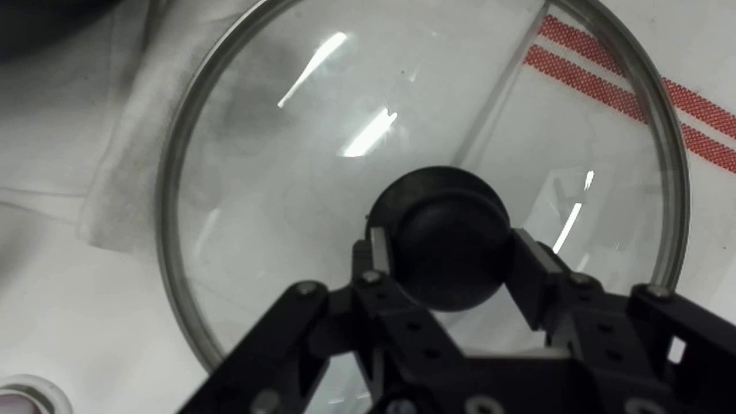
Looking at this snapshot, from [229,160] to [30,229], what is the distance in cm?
10.0

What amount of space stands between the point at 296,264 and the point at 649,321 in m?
0.14

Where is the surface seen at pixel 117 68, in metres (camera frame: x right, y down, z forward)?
(-0.111, -0.062, 0.186)

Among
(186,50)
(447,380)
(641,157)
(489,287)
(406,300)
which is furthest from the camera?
(641,157)

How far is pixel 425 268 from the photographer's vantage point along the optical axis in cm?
15.6

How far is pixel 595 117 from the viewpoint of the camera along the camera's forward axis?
20.3 cm

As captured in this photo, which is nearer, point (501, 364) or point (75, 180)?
point (501, 364)

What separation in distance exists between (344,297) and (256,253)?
0.09 m

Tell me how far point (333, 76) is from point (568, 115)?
113 mm

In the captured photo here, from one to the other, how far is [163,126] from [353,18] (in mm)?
99

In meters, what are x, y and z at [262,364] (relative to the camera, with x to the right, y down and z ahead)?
(-0.023, 0.033, 0.089)

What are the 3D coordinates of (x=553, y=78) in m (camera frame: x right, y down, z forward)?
(0.087, -0.062, 0.199)

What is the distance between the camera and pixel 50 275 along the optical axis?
0.20m

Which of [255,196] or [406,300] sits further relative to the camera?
[255,196]

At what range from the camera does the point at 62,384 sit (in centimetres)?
21.2

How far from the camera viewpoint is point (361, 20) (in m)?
0.19

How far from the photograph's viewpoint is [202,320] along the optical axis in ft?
0.68

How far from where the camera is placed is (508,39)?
0.20 meters

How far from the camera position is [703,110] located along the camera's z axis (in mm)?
206

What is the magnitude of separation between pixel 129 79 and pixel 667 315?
0.22 m

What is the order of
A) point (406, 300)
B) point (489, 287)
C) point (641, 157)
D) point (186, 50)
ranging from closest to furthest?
point (406, 300) → point (489, 287) → point (186, 50) → point (641, 157)

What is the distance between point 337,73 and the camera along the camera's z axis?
0.19 m
